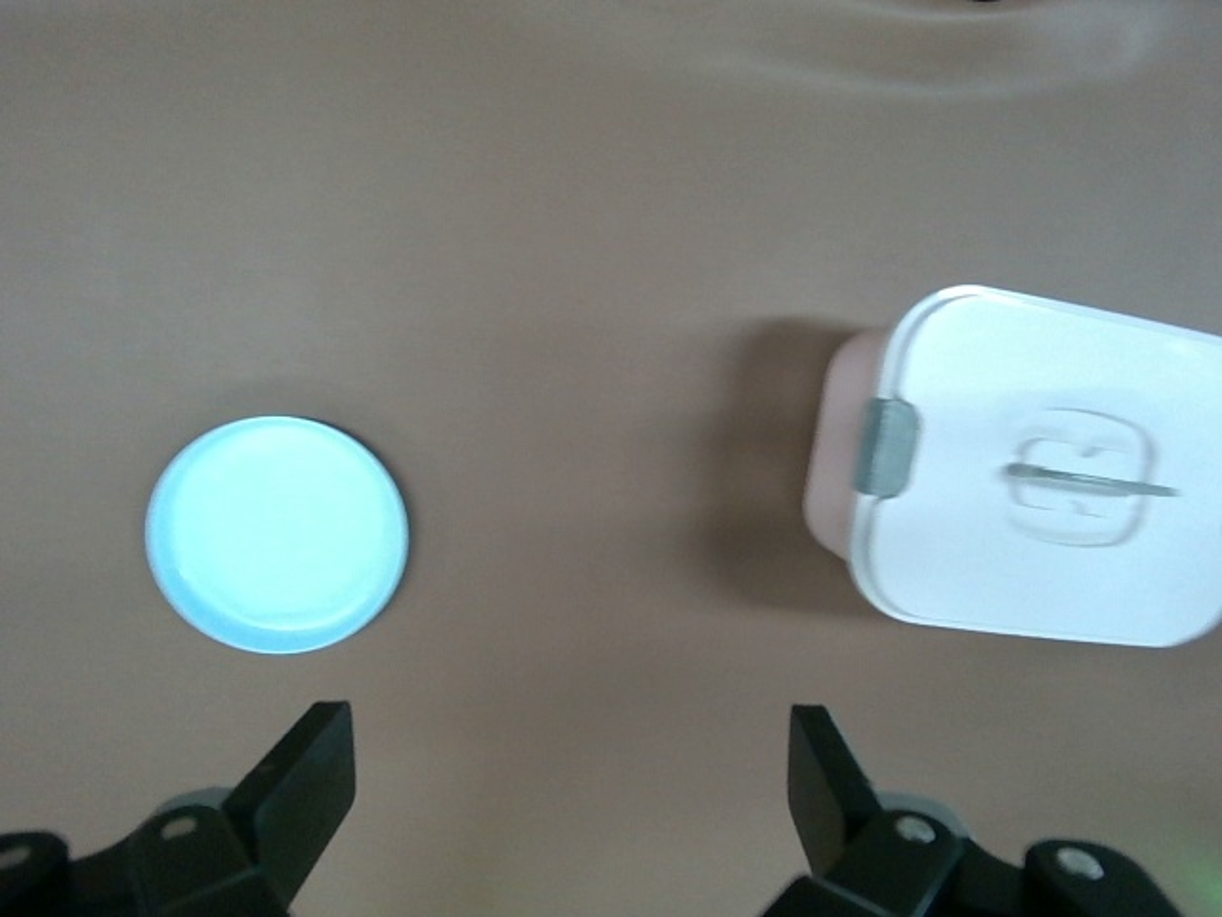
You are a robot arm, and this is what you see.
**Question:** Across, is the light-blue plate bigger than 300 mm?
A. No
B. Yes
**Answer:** A. No

